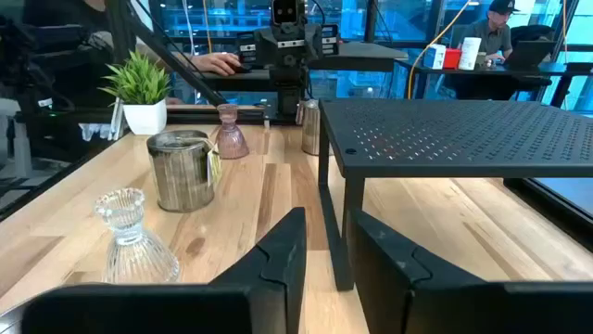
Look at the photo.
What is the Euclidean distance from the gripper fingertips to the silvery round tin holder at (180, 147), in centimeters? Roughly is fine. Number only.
31
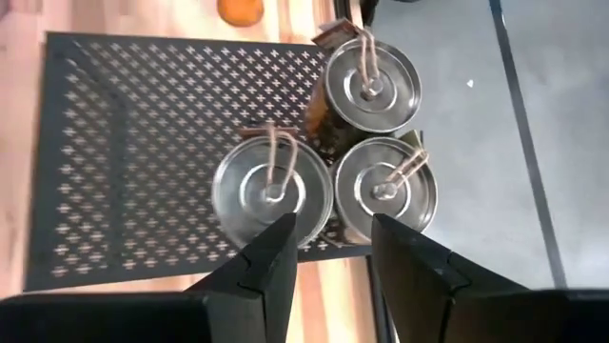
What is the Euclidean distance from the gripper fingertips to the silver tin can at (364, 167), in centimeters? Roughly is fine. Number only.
10
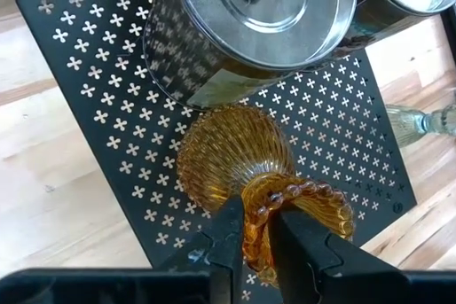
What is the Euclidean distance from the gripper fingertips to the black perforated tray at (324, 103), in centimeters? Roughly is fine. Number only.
13
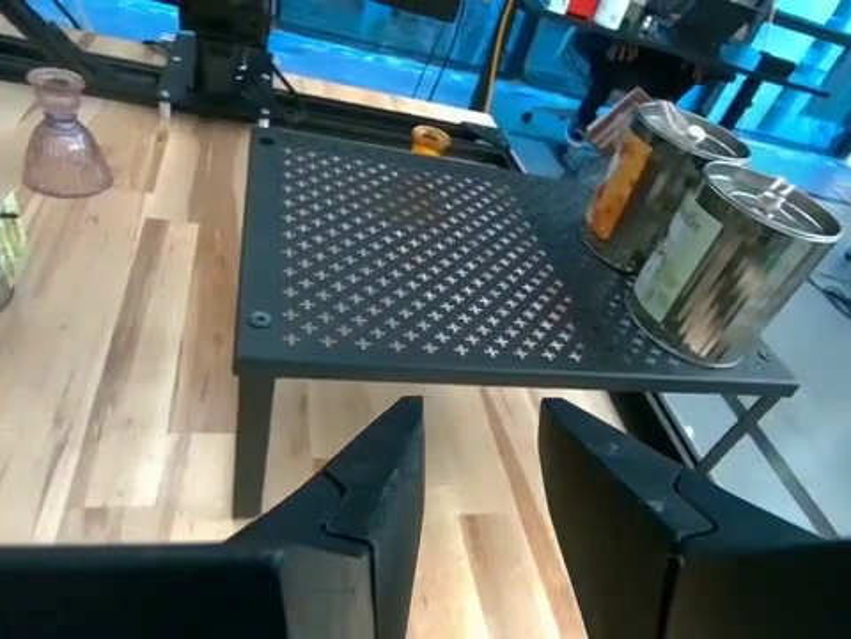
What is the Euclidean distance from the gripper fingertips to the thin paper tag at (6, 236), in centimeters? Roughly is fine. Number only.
38
